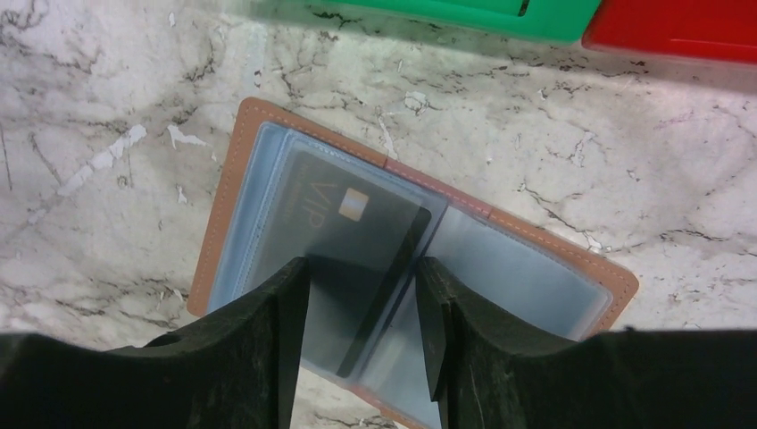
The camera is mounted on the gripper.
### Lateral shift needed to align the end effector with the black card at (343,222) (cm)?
0.8 to the left

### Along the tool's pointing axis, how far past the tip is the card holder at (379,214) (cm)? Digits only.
1.2

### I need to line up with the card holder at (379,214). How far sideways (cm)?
0.6 to the right

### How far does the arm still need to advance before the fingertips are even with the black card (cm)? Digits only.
1.2

